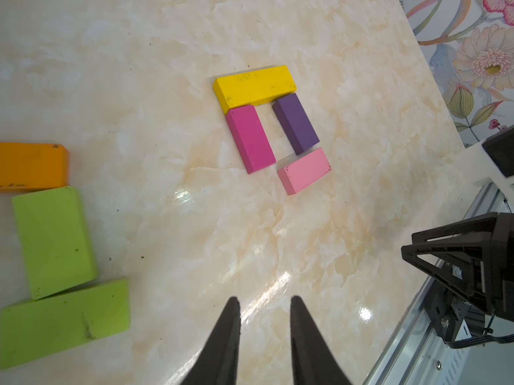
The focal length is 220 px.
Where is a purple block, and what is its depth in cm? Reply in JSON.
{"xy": [289, 111], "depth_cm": 23.7}
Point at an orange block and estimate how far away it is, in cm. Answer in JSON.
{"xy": [11, 166], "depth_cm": 13.1}
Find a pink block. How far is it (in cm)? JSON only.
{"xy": [255, 151], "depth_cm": 20.7}
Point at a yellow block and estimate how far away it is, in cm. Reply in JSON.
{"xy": [257, 87], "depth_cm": 22.2}
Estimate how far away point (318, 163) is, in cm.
24.1
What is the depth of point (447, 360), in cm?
30.2
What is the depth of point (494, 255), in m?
0.173
